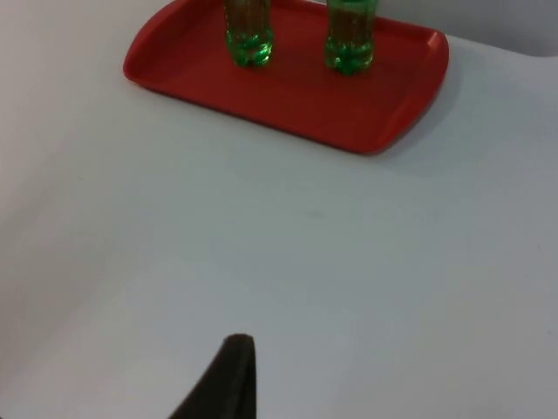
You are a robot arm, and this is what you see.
Depth reading at the surface at (157, 164)?
57.5 cm.
Depth reading at the surface at (552, 244)?
48.6 cm.
Depth reading at the surface at (342, 356)?
42.2 cm.
Depth reading at the surface at (352, 32)?
62.2 cm.
Depth reading at the surface at (326, 365)?
41.7 cm.
Depth reading at the surface at (49, 205)?
54.1 cm.
How much is the distance from the surface at (552, 244) to the surface at (342, 356)?
22.5 cm.
Find the depth of the surface at (459, 202).
52.4 cm.
